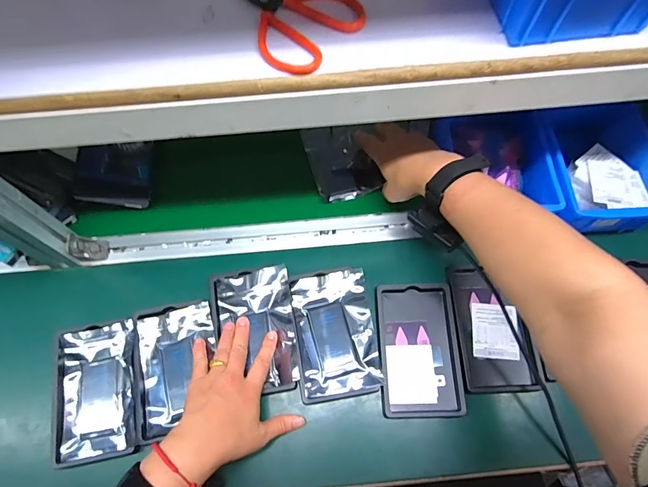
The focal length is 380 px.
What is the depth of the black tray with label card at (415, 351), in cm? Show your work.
Edge pixels: (413, 284), (421, 418)
Actual size ≈ 16.5 cm
Size in pixels = √((421 - 413)² + (418 - 284)²) = 134 px
Distance = focal length · actual size / size in pixels = 380 · 16.5 / 134 = 46.8 cm
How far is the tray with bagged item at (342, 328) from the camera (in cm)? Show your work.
Edge pixels: (323, 272), (343, 398)
Actual size ≈ 15.9 cm
Size in pixels = √((343 - 323)² + (398 - 272)²) = 128 px
Distance = focal length · actual size / size in pixels = 380 · 15.9 / 128 = 47.2 cm
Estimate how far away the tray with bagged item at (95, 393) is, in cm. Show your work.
Edge pixels: (90, 326), (94, 462)
Actual size ≈ 16.1 cm
Size in pixels = √((94 - 90)² + (462 - 326)²) = 136 px
Distance = focal length · actual size / size in pixels = 380 · 16.1 / 136 = 45.0 cm
